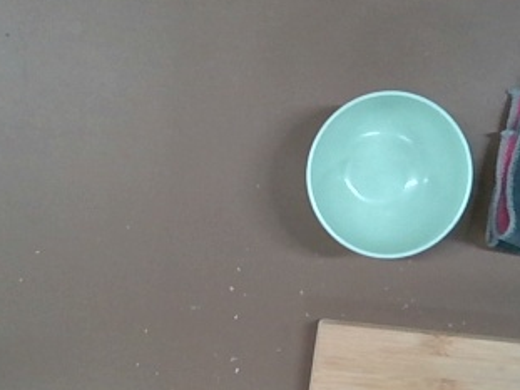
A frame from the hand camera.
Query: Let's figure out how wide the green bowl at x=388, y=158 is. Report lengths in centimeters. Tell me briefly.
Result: A grasp on the green bowl at x=388, y=158 requires a jaw opening of about 12.0 cm.
